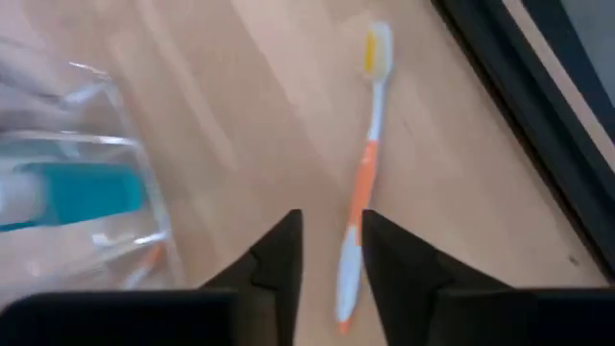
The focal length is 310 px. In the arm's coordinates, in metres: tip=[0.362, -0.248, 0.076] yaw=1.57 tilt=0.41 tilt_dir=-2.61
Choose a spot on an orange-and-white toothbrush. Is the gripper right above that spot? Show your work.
Orange-and-white toothbrush: pixel (363, 182)
Where the gripper would land: (353, 200)
Offset right in the picture ≈ 0.006 m
Offset up in the picture ≈ 0.011 m
Picture right, in the arm's axes = (cos(yaw), sin(yaw)) = (cos(1.57), sin(1.57)) = (0.001, 1.000)
Picture up, in the arm's axes = (-sin(yaw), cos(yaw)) = (-1.000, 0.001)
Move = offset right · picture right + offset up · picture up = 0.006 · (0.001, 1.000) + 0.011 · (-1.000, 0.001) = (-0.011, 0.006) m
Target = tip + move = (0.362, -0.248) + (-0.011, 0.006) = (0.351, -0.242) m
Length of the move = √((-0.011)² + 0.006²) = 0.013 m
Lined up (within 0.02 m)? 0.013 < 0.02, so yes
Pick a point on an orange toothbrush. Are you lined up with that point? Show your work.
Orange toothbrush: pixel (348, 287)
Where the gripper would land: (353, 200)
Offset right in the picture ≈ -0.003 m
Offset up in the picture ≈ -0.054 m
Picture right, in the arm's axes = (cos(yaw), sin(yaw)) = (cos(1.57), sin(1.57)) = (0.001, 1.000)
Picture up, in the arm's axes = (-sin(yaw), cos(yaw)) = (-1.000, 0.001)
Move = offset right · picture right + offset up · picture up = -0.003 · (0.001, 1.000) + (-0.054) · (-1.000, 0.001) = (0.054, -0.003) m
Target = tip + move = (0.362, -0.248) + (0.054, -0.003) = (0.416, -0.251) m
Length of the move = √(0.054² + (-0.003)²) = 0.054 m
Lined up (within 0.02 m)? 0.054 ≥ 0.02, so no
